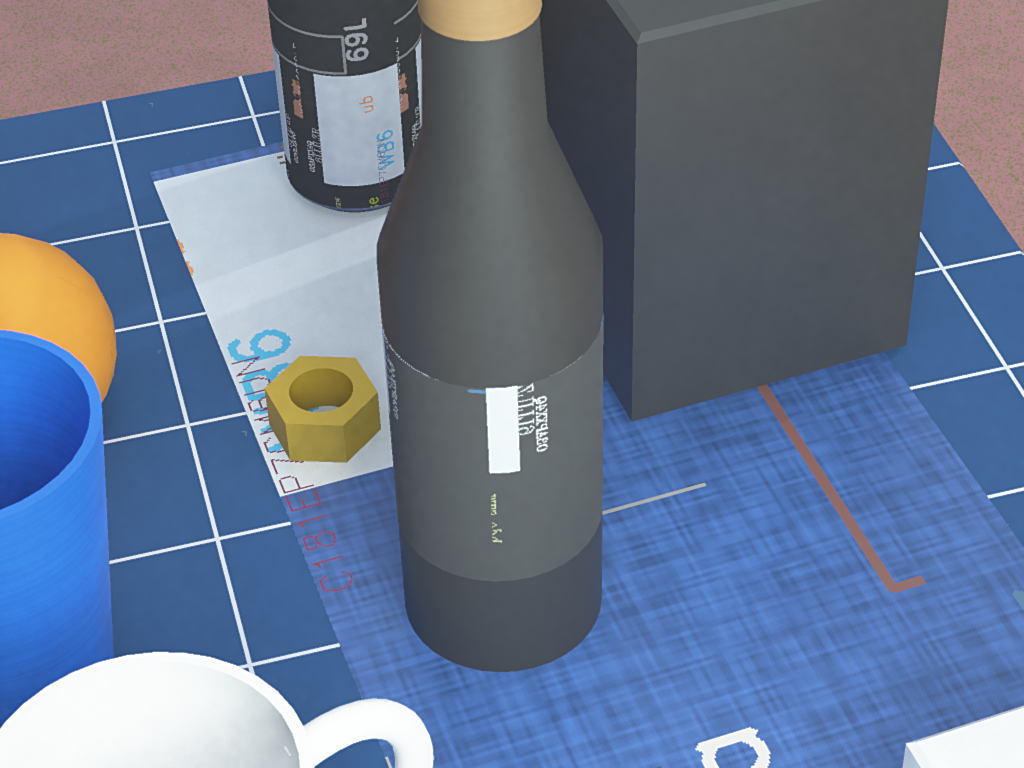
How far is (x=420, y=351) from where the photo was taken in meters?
0.612

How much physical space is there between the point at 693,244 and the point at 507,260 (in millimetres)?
144

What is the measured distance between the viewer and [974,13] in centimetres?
230.7

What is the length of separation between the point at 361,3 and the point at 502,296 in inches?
8.79

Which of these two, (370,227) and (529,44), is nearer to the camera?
(529,44)

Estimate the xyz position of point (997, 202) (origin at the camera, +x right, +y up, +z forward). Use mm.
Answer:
(433, 162, 2091)

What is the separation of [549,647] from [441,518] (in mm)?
62

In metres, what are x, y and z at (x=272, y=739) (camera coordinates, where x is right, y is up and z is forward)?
(-0.060, -0.089, 0.584)

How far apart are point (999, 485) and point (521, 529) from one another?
0.584ft

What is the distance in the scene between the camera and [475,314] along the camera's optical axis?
59.6cm

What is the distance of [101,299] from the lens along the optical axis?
2.448ft

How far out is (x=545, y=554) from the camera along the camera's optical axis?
66.1 centimetres

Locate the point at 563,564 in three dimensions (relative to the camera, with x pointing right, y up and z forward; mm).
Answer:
(15, -51, 668)

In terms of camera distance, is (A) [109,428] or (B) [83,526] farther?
(A) [109,428]

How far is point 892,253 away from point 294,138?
21.9 cm

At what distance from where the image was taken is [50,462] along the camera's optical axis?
0.668 m

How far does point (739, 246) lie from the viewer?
729 millimetres

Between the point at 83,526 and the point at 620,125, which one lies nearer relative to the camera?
the point at 83,526

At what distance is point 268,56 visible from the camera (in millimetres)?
2282

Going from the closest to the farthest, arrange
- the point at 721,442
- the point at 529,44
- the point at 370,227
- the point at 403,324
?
the point at 529,44 < the point at 403,324 < the point at 721,442 < the point at 370,227

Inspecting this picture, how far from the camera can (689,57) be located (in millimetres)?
673

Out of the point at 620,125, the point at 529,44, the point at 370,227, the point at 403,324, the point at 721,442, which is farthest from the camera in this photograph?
the point at 370,227

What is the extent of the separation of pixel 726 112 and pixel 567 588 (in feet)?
0.484
